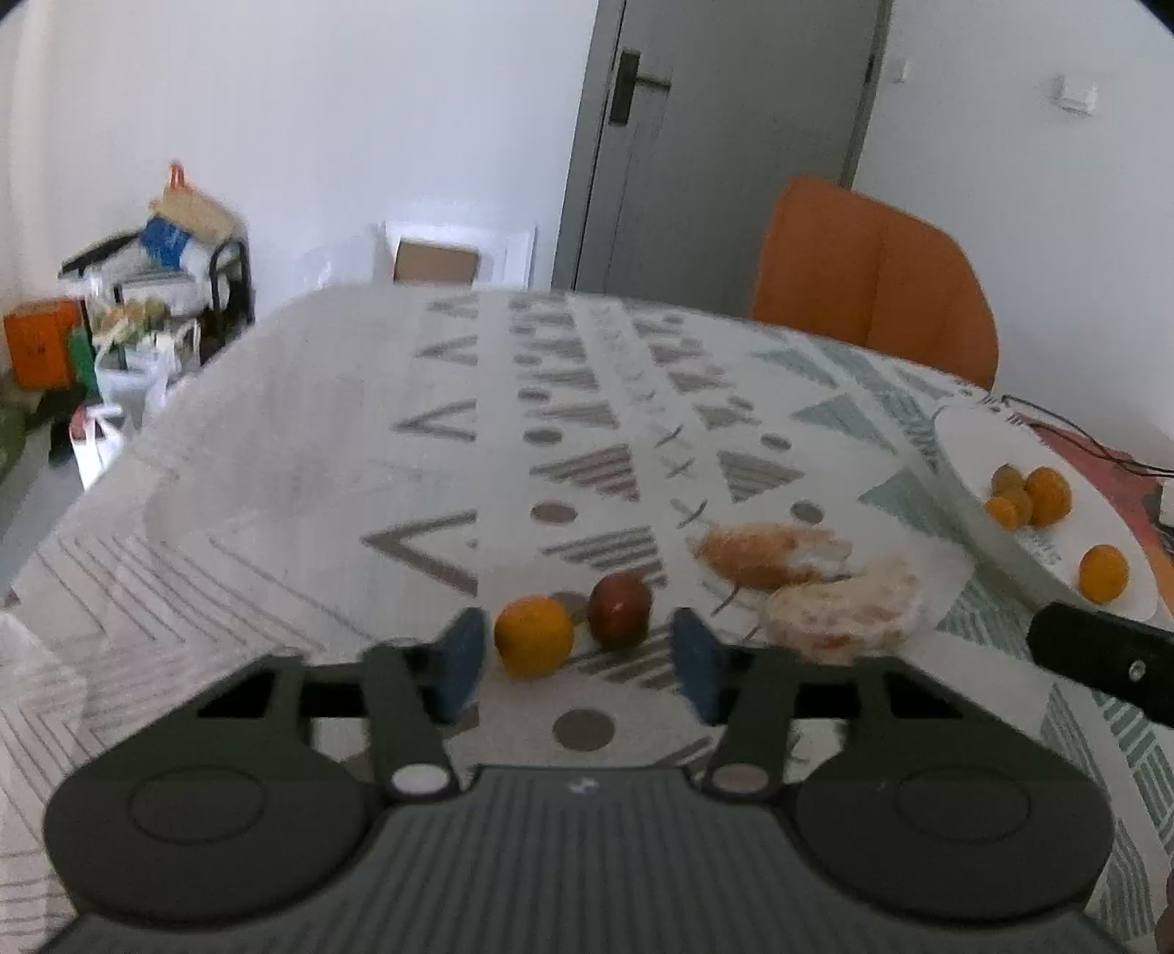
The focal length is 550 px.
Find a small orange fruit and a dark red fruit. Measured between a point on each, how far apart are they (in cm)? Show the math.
Small orange fruit: pixel (533, 636), depth ~ 16.0 cm
Dark red fruit: pixel (621, 609), depth ~ 17.2 cm
Gap in the image plane ~ 2.8 cm
Depth gap = 17.2 - 16.0 = 1.2 cm
Straight-line distance = sqrt(gap in the image plane**2 + depth gap**2) = sqrt(2.8**2 + 1.2**2) = 3.0 cm
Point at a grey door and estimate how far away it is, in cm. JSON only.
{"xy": [718, 140], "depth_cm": 134.9}
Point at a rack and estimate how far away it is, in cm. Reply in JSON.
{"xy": [139, 293], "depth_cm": 127.9}
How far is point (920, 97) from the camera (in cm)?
102.4
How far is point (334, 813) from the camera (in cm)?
4.9
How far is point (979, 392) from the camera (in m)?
0.485
